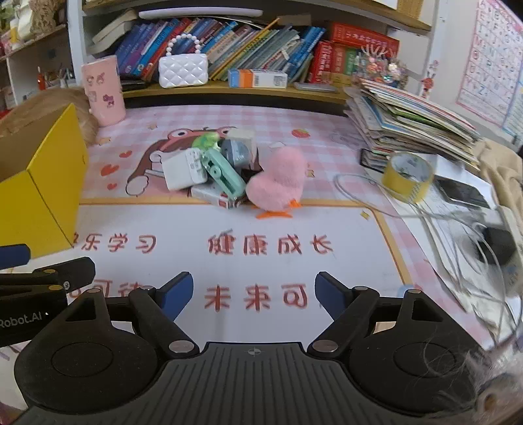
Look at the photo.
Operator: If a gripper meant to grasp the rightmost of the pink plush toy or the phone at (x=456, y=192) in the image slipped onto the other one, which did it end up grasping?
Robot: the pink plush toy
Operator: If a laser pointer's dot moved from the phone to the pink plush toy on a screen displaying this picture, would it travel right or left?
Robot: left
